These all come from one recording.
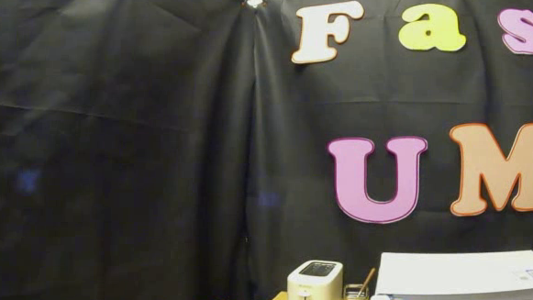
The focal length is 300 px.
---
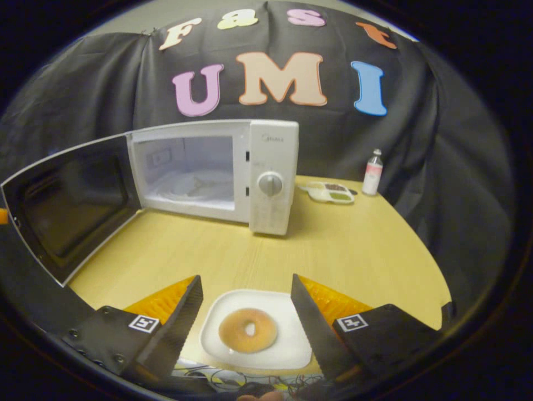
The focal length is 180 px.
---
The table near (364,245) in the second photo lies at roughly 353 millimeters from the camera.
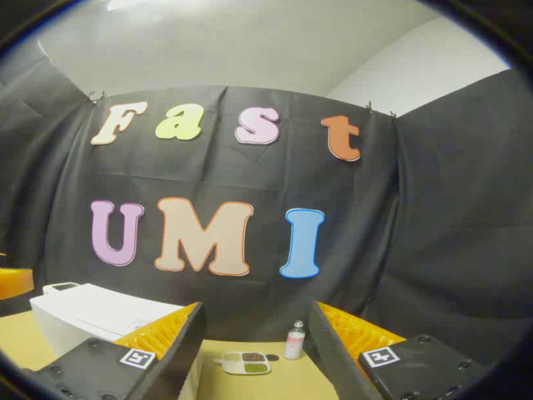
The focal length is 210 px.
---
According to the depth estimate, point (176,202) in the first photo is 738 millimeters from the camera.
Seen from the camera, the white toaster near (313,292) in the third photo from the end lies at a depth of 619 millimeters.
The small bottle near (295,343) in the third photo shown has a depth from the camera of 554 millimeters.
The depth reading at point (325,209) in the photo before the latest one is 501 millimeters.
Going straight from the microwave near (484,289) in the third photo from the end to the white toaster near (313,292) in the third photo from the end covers 403 millimeters.
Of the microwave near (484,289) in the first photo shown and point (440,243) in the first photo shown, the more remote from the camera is point (440,243) in the first photo shown.
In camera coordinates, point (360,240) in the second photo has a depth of 368 millimeters.
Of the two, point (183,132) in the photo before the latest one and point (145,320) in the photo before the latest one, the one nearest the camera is point (145,320) in the photo before the latest one.
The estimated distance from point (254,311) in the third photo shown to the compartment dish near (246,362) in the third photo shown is 247 millimeters.
